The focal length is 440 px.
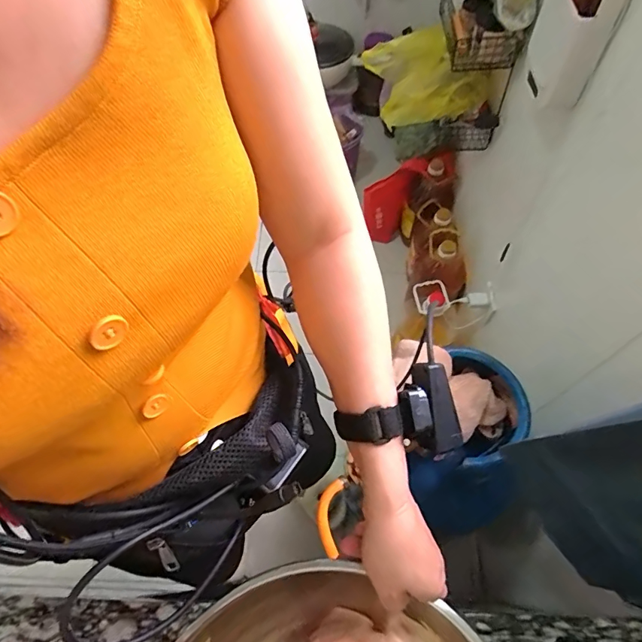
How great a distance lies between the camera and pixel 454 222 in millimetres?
1305

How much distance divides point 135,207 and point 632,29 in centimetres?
67.9

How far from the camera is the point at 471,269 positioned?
3.990 feet

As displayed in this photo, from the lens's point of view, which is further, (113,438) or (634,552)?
(634,552)

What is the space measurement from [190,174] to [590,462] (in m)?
0.467

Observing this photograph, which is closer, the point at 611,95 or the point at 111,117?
the point at 111,117

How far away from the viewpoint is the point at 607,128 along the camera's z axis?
24.19 inches

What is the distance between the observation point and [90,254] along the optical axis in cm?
18.2

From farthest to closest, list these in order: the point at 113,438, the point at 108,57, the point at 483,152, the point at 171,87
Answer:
the point at 483,152 > the point at 113,438 > the point at 171,87 > the point at 108,57

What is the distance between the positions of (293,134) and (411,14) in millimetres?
1640

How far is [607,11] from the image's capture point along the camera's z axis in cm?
57.9

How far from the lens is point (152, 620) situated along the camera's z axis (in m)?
0.424

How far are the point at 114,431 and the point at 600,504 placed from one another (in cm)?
47.4

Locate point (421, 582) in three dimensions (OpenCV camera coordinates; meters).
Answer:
(0.076, 0.199, 0.332)

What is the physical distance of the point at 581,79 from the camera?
0.643 metres

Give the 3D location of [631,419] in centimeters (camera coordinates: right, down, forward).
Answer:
(27.7, 8.8, 38.9)

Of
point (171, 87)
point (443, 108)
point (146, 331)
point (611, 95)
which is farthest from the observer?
point (443, 108)

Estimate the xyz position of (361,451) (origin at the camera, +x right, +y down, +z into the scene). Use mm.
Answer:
(31, 100, 335)

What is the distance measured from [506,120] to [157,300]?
1.050 metres

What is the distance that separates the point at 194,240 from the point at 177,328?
0.164 ft

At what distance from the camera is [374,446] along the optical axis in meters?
0.327

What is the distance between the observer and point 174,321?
227mm

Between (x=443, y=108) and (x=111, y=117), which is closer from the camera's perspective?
(x=111, y=117)
